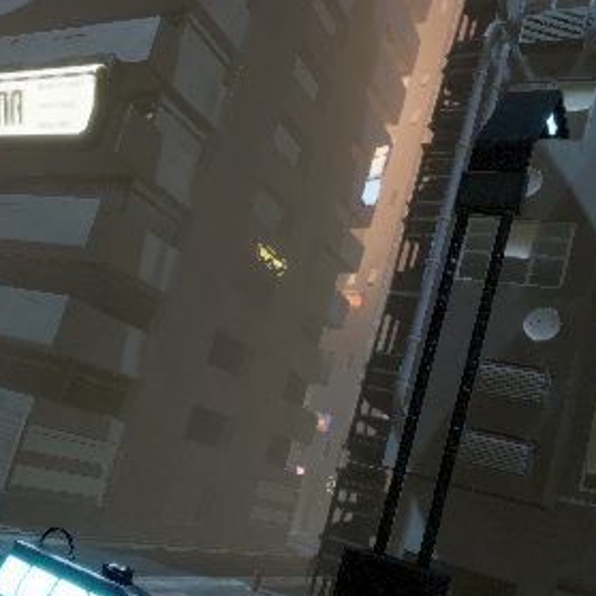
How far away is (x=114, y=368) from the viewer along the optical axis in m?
21.1

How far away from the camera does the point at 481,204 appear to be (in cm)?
507

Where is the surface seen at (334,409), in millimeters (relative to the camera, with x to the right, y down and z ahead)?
(2399, 7541, 44737)

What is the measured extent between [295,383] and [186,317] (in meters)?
9.37

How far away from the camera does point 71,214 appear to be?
20510mm

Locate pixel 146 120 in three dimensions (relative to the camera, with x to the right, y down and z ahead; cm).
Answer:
(-463, -526, 2146)

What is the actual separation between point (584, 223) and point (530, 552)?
627cm

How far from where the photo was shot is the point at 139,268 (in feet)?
71.3

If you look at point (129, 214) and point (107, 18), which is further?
point (107, 18)

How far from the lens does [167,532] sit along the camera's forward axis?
79.1ft

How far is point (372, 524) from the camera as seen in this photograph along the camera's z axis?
15040 mm

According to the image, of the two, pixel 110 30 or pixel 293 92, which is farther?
pixel 293 92

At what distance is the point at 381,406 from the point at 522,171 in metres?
10.5

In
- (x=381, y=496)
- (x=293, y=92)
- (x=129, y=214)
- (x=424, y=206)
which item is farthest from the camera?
(x=293, y=92)

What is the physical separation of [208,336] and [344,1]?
16.2 m

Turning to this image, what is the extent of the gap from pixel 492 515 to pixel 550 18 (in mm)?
9978

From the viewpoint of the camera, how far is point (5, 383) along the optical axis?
2137 cm

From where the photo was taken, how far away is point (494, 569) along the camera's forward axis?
12.8 m

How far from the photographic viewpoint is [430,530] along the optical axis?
173 inches

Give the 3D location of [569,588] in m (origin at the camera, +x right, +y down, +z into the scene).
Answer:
(5.10, 5.49, 12.40)

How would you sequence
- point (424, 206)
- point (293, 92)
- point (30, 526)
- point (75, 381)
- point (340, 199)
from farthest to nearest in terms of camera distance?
point (340, 199)
point (293, 92)
point (75, 381)
point (30, 526)
point (424, 206)

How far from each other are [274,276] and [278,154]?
4.82 meters
